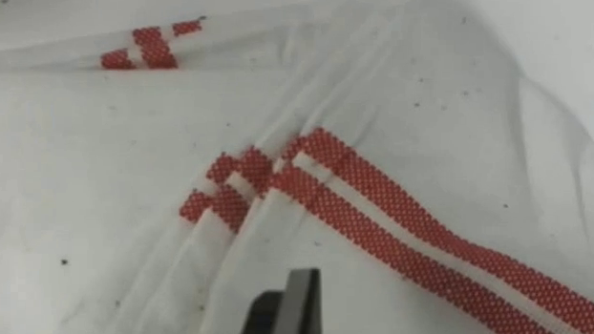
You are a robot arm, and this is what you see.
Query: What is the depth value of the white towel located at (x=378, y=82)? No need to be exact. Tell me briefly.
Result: That's 257 millimeters.
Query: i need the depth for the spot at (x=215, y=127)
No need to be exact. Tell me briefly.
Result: 263 millimeters, roughly.
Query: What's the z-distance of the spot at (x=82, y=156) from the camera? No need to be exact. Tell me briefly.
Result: Roughly 266 millimeters from the viewpoint.
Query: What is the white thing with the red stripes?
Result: It is a piece of cloth, like a kitchen towel.
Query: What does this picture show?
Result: A close view of rumpled, folded white fabric with red stripes, with a blurry dark gripper tip at the bottom edge.
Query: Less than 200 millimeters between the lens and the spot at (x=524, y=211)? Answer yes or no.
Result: no
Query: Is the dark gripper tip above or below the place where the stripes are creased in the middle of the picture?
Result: The gripper tip is below the creased stripes.
